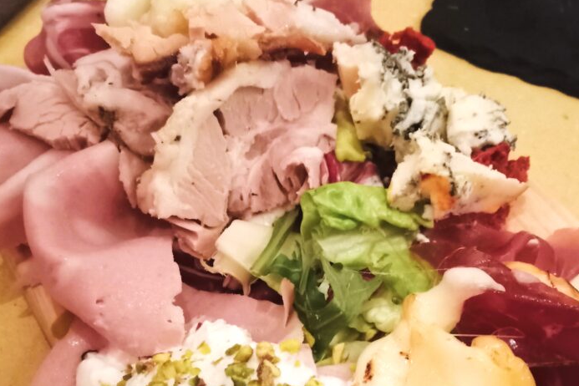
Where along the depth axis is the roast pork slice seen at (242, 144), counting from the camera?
0.387 m.
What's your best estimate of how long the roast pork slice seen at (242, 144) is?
My estimate is 0.078 m.
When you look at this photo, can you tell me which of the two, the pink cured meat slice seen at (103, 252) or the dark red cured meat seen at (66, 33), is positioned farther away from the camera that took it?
It would be the dark red cured meat.
